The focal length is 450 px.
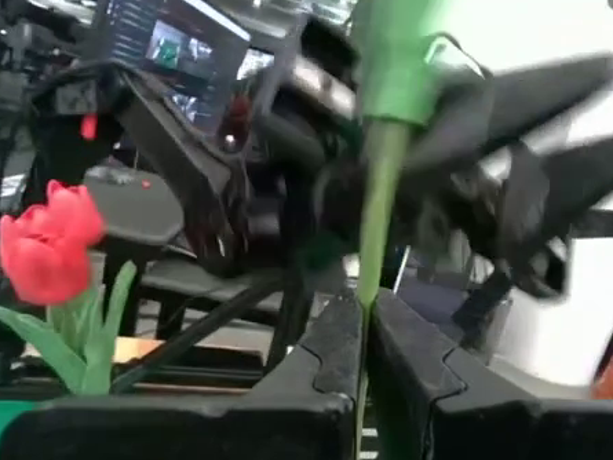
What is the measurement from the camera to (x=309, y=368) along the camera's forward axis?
0.219ft

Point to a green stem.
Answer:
[380, 187]

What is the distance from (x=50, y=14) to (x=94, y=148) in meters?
0.63

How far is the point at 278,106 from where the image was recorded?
178 mm

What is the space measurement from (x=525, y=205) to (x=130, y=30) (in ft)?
2.67

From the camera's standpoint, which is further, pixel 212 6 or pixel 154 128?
pixel 212 6

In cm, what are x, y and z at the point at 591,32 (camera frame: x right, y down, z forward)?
(156.0, -108.2, 236.6)

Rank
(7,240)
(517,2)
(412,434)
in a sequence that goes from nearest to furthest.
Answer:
(412,434) → (7,240) → (517,2)

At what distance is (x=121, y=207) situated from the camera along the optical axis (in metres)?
0.96

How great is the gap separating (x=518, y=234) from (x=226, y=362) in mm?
608

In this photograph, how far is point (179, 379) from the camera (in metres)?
0.65

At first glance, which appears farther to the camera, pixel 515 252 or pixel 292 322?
pixel 292 322

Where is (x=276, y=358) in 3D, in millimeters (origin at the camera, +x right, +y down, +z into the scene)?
(-43, 184, 638)

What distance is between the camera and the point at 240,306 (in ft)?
1.91

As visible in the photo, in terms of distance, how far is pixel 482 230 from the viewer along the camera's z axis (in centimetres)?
20.0

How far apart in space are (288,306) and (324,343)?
54.5 cm

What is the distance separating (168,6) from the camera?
864 mm

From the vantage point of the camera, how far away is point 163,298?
2.896ft
